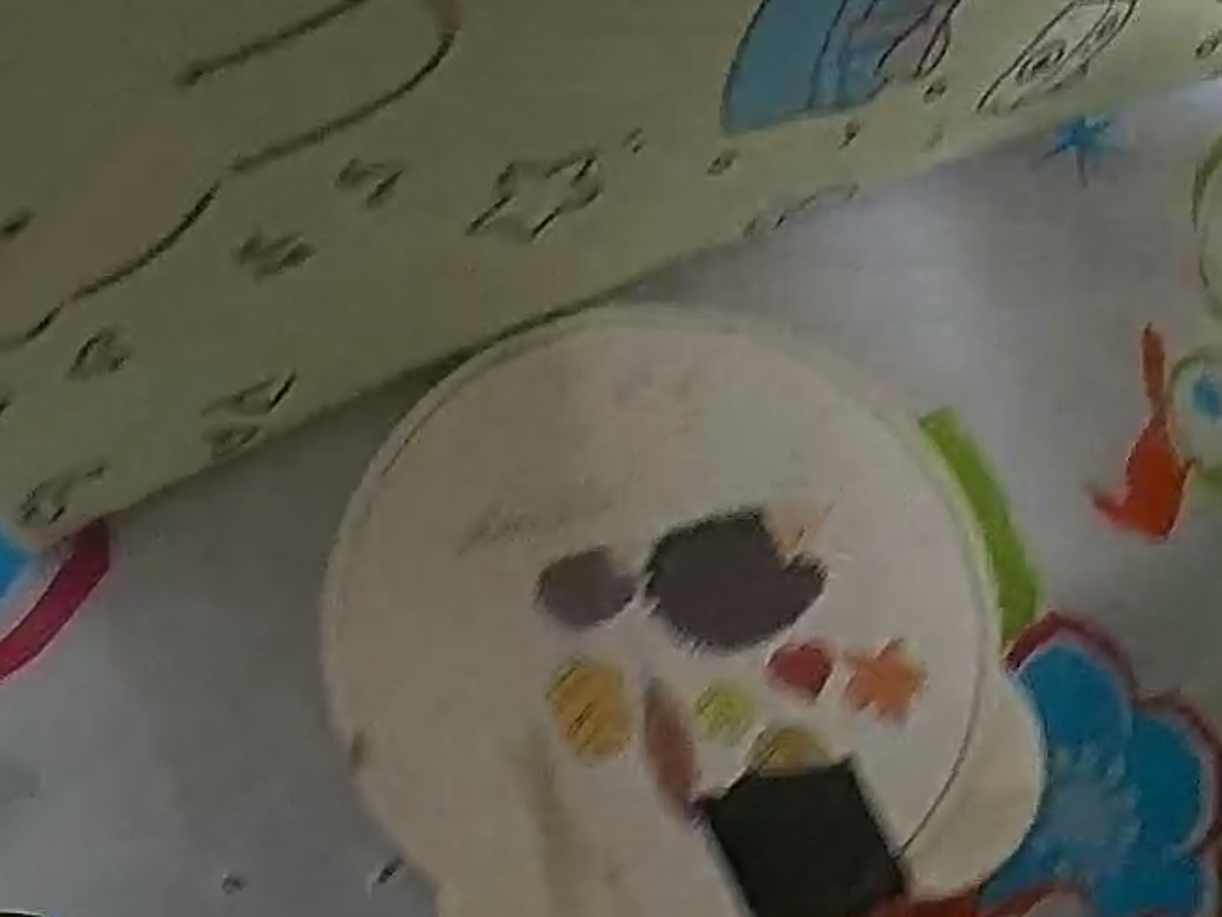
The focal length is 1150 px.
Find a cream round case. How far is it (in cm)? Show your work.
Position in the image: (670, 674)
Edge pixels: (354, 786), (966, 516)
Apparent size = √((966 - 354)² + (786 - 516)²) = 669 px
True size ≈ 7.1 cm
Distance = focal length × true size / apparent size = 1150 × 7.1 / 669 = 12.2 cm
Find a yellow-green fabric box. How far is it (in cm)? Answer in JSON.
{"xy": [351, 38], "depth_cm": 6.9}
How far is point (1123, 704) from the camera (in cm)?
12.9
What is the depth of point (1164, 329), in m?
0.142
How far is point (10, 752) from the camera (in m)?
0.124
